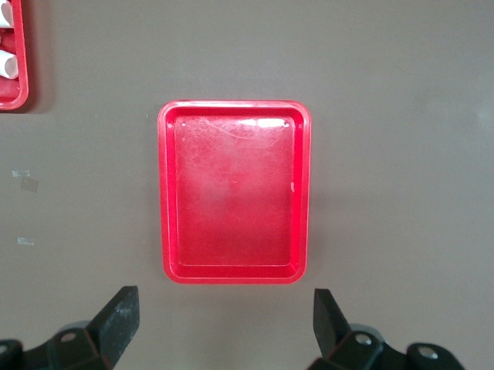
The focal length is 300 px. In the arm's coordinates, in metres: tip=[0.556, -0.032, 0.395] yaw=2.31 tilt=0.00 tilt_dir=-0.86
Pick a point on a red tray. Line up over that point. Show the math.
Red tray: pixel (231, 201)
Where the gripper would land: (241, 193)
Gap right in the picture: about -0.019 m
Gap up in the picture: about -0.015 m
Picture right, in the arm's axes = (cos(yaw), sin(yaw)) = (cos(2.31), sin(2.31)) = (-0.674, 0.739)
Picture up, in the arm's axes = (-sin(yaw), cos(yaw)) = (-0.739, -0.674)
Move = gap right * picture right + gap up * picture up = -0.019 * (-0.674, 0.739) + (-0.015) * (-0.739, -0.674) = (0.024, -0.004) m
New position = tip + move = (0.556, -0.032) + (0.024, -0.004) = (0.580, -0.036) m
Distance to move = sqrt(0.024^2 + (-0.004)^2) = 0.024 m
Lined up already (within 0.02 m)? 0.024 >= 0.02, so no
